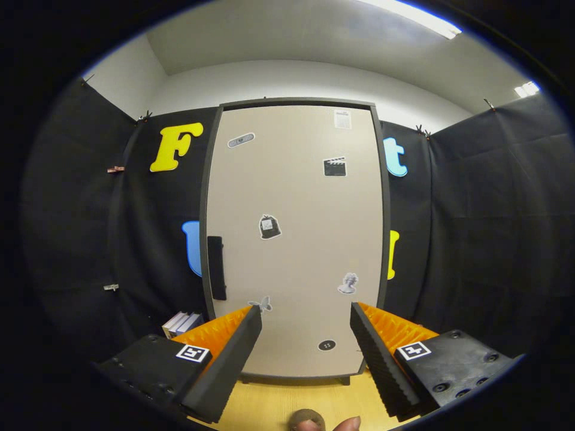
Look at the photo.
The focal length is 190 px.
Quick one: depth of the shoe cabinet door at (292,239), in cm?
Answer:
38.8 centimetres.
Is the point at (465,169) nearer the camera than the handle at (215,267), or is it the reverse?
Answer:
The handle at (215,267).
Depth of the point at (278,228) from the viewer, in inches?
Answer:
15.4 inches.
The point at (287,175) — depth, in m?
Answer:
0.397 metres.
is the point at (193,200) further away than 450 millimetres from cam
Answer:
Yes.
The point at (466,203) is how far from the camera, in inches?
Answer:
24.8 inches.
